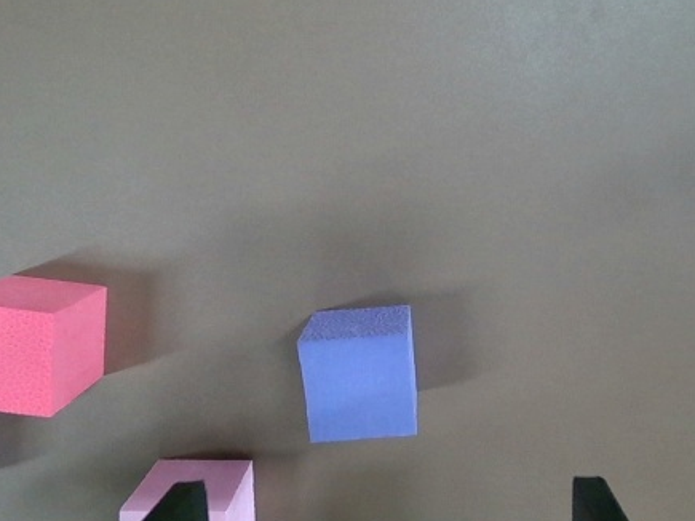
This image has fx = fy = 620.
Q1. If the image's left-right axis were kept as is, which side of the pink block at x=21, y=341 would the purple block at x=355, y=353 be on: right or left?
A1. right

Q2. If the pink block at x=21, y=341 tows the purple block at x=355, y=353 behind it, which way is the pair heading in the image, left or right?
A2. left

